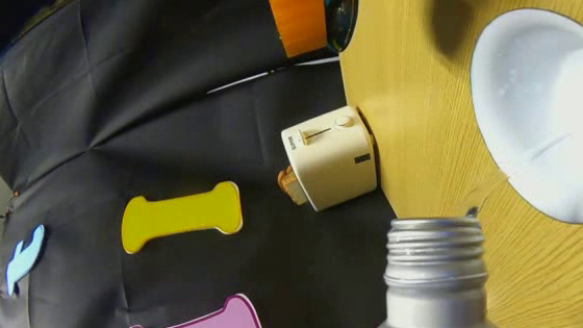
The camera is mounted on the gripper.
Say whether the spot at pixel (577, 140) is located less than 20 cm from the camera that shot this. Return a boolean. true
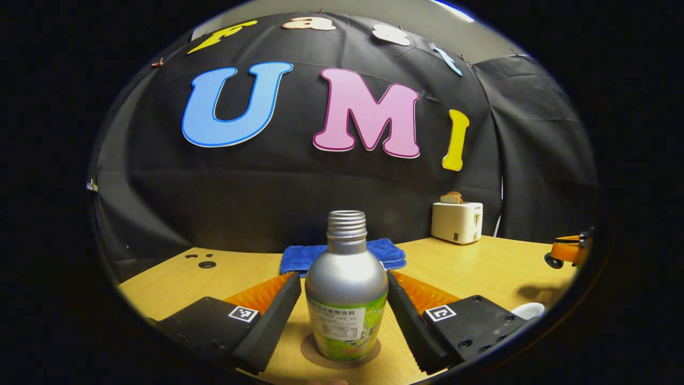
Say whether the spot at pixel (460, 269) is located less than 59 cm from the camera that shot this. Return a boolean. true
